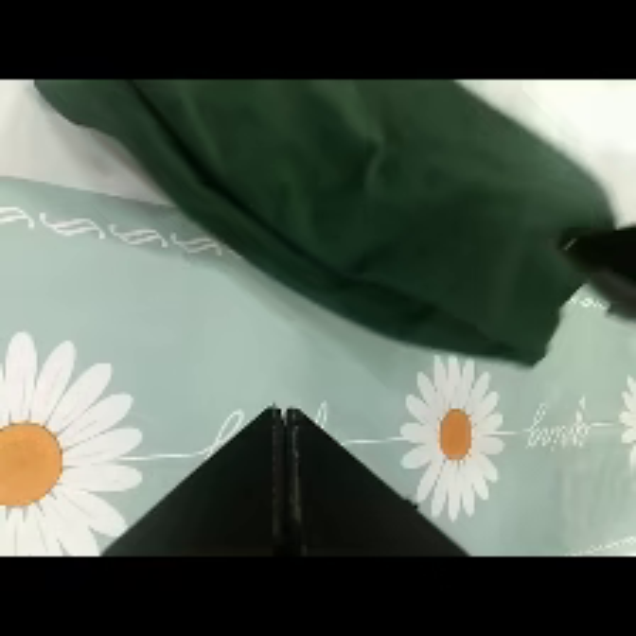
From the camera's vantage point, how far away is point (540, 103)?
1.890 ft

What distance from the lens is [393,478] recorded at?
1.469 ft

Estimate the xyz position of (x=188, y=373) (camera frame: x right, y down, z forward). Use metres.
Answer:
(-0.056, 0.023, 0.357)

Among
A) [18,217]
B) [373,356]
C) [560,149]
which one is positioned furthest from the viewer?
[560,149]

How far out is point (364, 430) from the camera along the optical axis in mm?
433

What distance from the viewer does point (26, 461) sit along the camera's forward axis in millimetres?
304

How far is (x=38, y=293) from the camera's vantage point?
312 mm

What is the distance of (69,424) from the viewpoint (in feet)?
1.04

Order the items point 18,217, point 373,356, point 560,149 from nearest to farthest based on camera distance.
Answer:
point 18,217, point 373,356, point 560,149

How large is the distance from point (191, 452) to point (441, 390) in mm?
201

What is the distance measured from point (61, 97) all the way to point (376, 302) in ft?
0.71

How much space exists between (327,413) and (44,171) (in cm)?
21.0

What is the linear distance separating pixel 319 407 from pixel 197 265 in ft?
0.38

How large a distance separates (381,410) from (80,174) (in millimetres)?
234

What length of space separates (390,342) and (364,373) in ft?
0.10

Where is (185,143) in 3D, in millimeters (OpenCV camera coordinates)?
(-58, -97, 356)

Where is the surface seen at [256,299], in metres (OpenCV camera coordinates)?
(-0.022, -0.017, 0.387)

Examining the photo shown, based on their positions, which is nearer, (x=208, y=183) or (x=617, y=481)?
(x=208, y=183)

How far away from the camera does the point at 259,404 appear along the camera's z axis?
384mm

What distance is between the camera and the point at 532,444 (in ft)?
1.79

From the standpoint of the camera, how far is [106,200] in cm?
33.4

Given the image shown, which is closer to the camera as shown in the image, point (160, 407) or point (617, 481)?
point (160, 407)

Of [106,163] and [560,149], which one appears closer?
[106,163]
